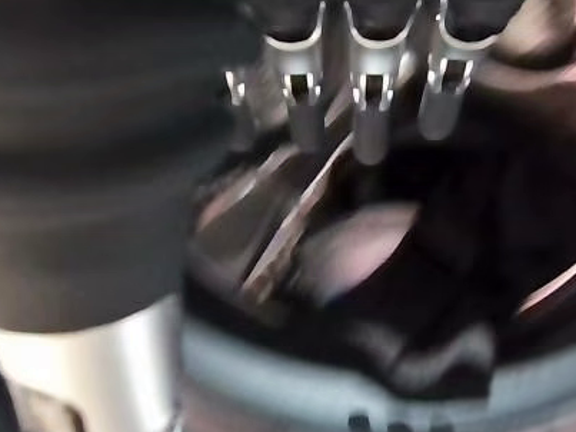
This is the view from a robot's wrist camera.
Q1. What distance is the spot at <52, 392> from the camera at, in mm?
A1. Depth: 106 millimeters.

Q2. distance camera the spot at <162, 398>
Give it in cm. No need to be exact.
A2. Roughly 12 centimeters.

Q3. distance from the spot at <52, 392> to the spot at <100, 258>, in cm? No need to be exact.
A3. Estimated: 4 centimeters.

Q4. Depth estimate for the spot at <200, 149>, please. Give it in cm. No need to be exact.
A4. Roughly 8 centimeters from the viewpoint.

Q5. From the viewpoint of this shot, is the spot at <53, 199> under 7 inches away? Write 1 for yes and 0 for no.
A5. 1

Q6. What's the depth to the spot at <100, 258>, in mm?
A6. 87 millimeters.

